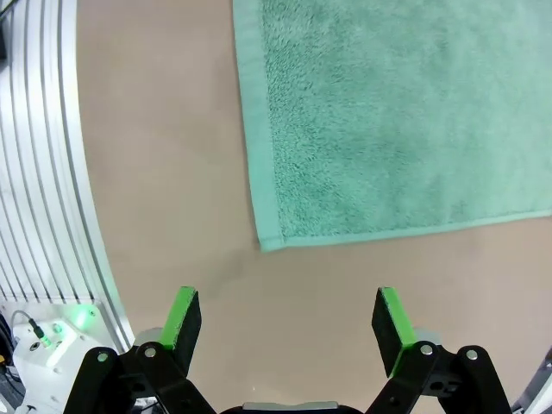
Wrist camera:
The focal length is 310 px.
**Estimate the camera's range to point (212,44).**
7.0 inches

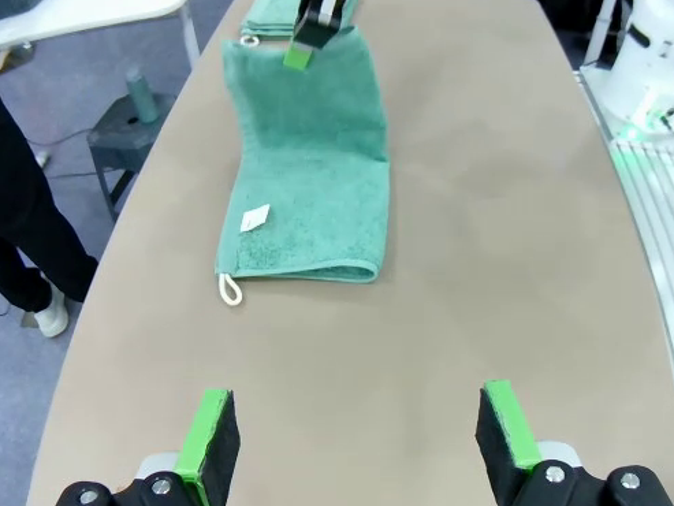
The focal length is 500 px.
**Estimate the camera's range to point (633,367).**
15.9 inches

